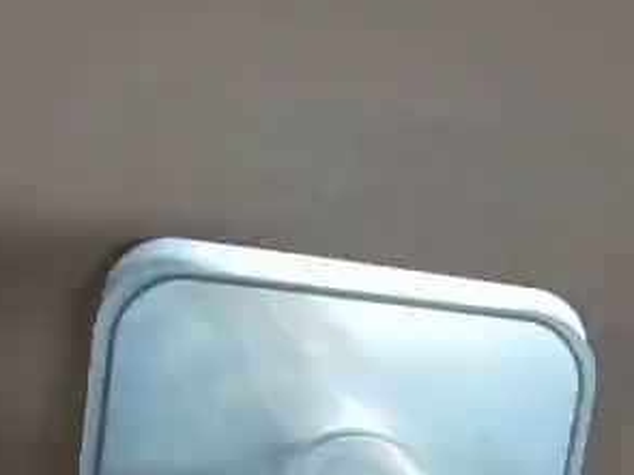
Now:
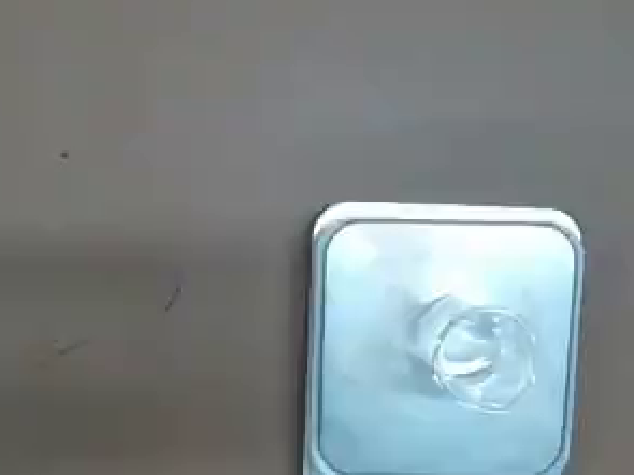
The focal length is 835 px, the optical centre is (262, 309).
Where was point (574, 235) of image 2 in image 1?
[578, 338]
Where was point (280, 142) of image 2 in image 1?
[67, 118]
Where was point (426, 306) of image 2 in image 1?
[297, 449]
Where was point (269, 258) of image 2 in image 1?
[30, 326]
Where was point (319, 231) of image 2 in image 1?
[111, 287]
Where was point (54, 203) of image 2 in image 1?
out of view
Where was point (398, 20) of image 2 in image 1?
out of view
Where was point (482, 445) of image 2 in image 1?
out of view
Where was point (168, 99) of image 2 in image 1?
out of view
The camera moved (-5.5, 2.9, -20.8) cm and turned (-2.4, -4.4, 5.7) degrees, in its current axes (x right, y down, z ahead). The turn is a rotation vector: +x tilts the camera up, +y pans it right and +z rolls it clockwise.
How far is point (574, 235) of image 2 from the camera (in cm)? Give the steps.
Same point in image 1: (578, 338)
Lens distortion: small
With the camera's turn undone = (578, 338) rotated by (2.4, 4.4, -5.7) degrees = (653, 268)
Disparity in x = 653 − 574 = 79 px
Pixels from centre = 653 − 262 = 391 px
Depth = (focal length × move right − pixels from centre × move ahead) ÷ disparity = (835 × (-5.5) − 391 × (-20.8)) ÷ 79 = (-4592.5 − (-8132.8)) ÷ 79 = 3540.3 ÷ 79 = 44.8 cm
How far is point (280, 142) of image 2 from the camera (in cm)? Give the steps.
Same point in image 1: (67, 118)
Lens distortion: small
With the camera's turn undone = (67, 118) rotated by (2.4, 4.4, -5.7) degrees = (112, 101)
Disparity in x = 112 − 280 = -168 px
Pixels from centre = 112 − 262 = -150 px
Depth = (focal length × move right − pixels from centre × move ahead) ÷ disparity = (835 × (-5.5) − (-150) × (-20.8)) ÷ (-168) = (-4592.5 − 3120) ÷ (-168) = -7712.5 ÷ (-168) = 45.9 cm
